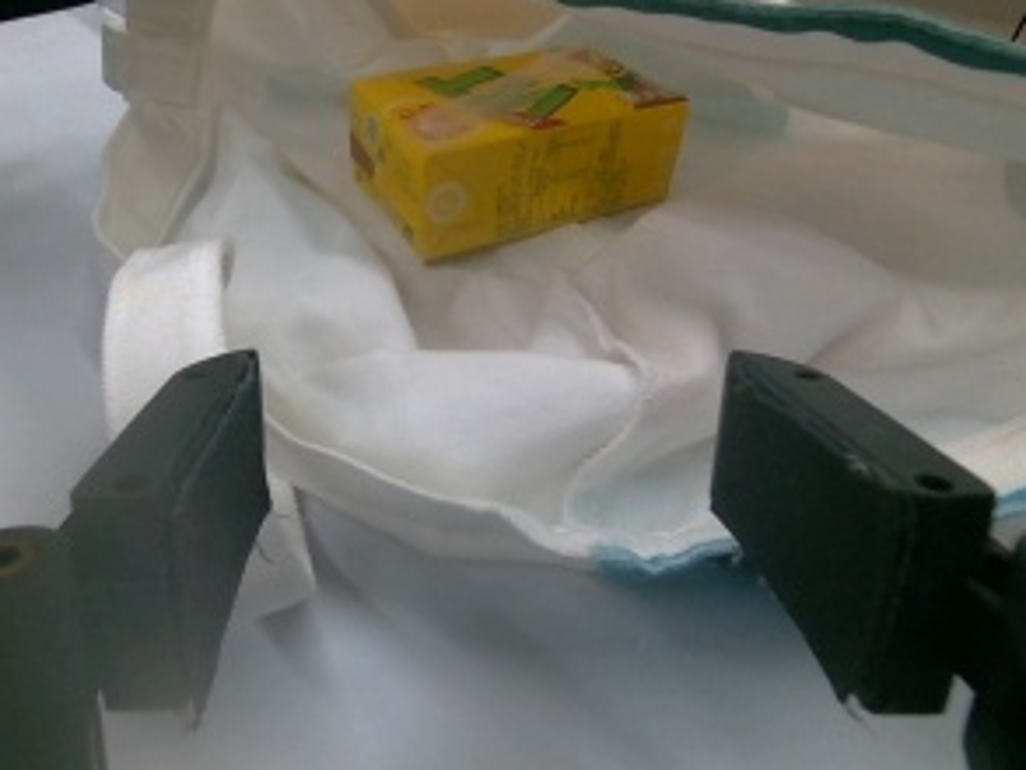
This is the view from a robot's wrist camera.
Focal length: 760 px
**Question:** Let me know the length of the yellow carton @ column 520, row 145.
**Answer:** 0.117 m, roughly.

